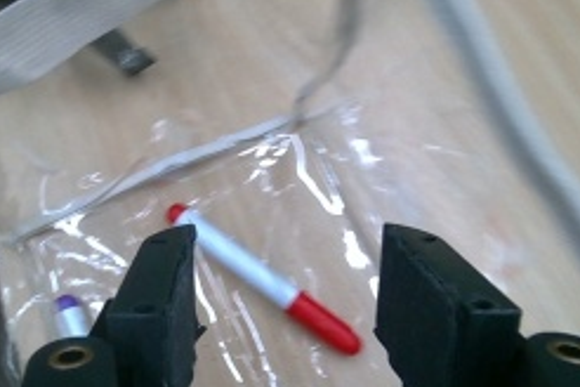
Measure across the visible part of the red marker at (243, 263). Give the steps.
Actual span ≈ 13.7 cm
Edges: (171, 209), (358, 349)
Apparent span = √((358 - 171)² + (349 - 209)²) = 234 px
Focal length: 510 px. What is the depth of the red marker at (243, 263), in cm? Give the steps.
Distance = focal length × actual span / apparent span = 510 × 13.7 / 234 = 29.9 cm
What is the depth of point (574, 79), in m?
0.368
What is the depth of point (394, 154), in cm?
34.0
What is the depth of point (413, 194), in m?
0.330
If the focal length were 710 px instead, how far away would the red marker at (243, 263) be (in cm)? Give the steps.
Distance = focal length × actual span / apparent span = 710 × 13.7 / 234 = 41.6 cm
